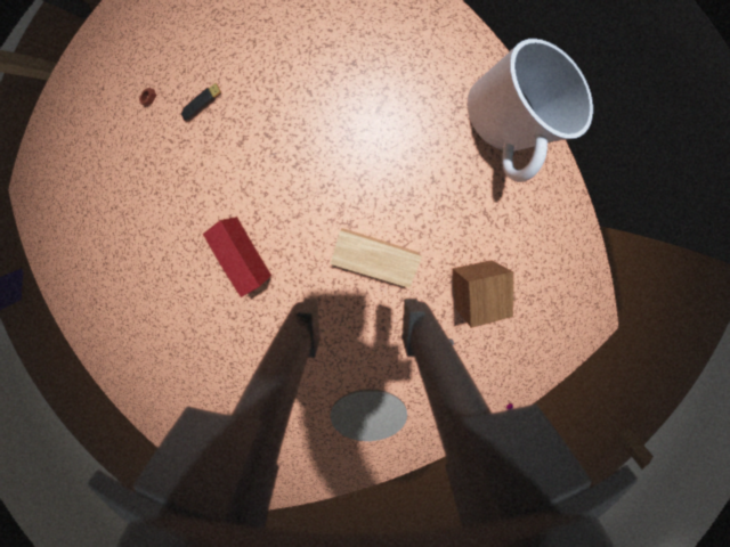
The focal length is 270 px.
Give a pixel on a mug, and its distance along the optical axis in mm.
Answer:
(543, 92), 173 mm

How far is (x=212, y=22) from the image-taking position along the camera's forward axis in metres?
0.168

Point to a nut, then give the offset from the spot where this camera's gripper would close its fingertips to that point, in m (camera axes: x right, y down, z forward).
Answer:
[145, 96], offset (-0.254, -0.232, 0.047)

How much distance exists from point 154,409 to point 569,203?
68.1 centimetres

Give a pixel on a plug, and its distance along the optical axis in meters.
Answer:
[200, 101], 0.192 meters

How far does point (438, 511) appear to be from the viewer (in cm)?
141.7

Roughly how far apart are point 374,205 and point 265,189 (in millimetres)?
104

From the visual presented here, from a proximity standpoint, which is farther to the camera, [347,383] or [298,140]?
[347,383]

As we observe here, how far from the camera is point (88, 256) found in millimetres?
241

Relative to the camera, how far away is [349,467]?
342 mm

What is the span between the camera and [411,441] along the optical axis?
1.062 ft

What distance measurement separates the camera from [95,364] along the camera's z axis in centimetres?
29.6

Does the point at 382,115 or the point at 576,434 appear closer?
the point at 382,115

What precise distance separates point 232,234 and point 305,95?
145 mm

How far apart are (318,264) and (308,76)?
7.25 inches

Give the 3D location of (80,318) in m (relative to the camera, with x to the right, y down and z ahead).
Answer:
(-0.498, 0.079, 0.269)

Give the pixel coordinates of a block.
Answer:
(375, 258)

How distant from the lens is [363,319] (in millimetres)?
267

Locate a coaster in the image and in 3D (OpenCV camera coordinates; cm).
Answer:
(368, 415), at (0.5, 17.7, 30.1)

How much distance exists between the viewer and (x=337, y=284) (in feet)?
0.840

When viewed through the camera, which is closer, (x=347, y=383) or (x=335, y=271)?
(x=335, y=271)

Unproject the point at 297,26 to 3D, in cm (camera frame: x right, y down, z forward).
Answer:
(-6.8, -24.9, 18.0)
